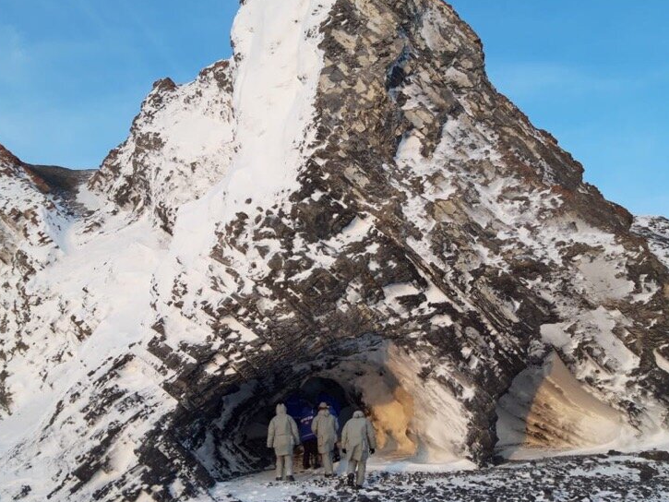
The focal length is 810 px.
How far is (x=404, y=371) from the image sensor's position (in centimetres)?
1808

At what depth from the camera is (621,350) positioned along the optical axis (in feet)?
60.0

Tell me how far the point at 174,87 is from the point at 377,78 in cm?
1414

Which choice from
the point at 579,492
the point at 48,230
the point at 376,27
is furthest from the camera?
the point at 48,230

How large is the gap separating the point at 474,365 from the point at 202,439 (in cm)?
604

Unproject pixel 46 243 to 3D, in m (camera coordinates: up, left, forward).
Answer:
(0.26, 9.47, 26.68)

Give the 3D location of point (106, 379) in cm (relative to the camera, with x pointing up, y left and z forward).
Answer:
(-270, 478, 1694)

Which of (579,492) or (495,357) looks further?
(495,357)

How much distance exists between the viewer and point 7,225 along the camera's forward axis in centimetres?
2713

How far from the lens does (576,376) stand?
727 inches

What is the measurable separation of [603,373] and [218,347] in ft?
28.5

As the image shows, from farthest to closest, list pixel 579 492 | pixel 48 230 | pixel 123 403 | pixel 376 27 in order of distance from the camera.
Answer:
pixel 48 230 > pixel 376 27 > pixel 123 403 > pixel 579 492

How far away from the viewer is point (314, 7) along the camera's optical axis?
20.4 meters

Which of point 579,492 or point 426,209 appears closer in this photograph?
point 579,492

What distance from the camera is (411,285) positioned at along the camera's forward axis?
17.5 meters

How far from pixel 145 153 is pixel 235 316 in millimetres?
13550

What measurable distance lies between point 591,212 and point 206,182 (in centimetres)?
1215

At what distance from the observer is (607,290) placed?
1855 cm

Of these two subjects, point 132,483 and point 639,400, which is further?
point 639,400

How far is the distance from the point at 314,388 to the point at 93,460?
23.5 feet

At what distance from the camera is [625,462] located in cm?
1591

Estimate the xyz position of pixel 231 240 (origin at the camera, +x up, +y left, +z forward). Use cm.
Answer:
(23, 226, 1770)

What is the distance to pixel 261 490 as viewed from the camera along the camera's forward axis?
50.4 feet
